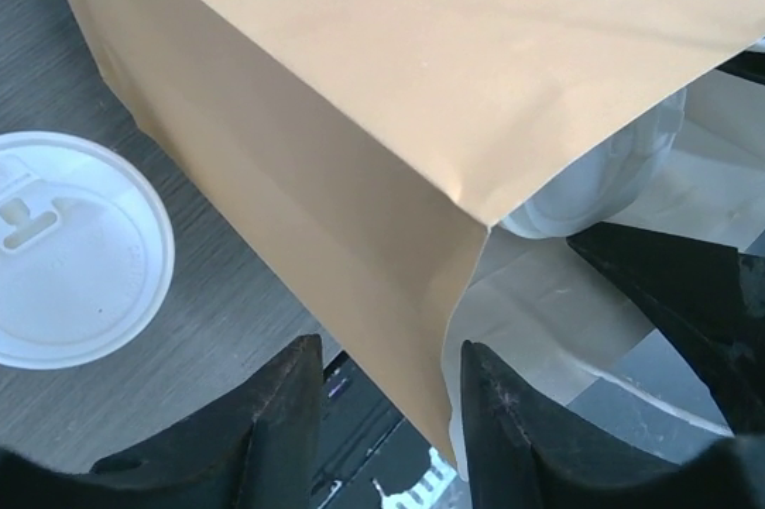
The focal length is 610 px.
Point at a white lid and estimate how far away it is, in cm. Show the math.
Pixel: (35, 234)
Endpoints: (38, 133), (38, 368)
Size in pixels = 368 - 133 = 235 px
Real size ≈ 8.7 cm
Distance = focal length × real size / size in pixels = 610 × 8.7 / 235 = 22.6 cm
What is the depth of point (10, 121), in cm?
29.4
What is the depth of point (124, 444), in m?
0.331
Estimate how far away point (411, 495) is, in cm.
42.0
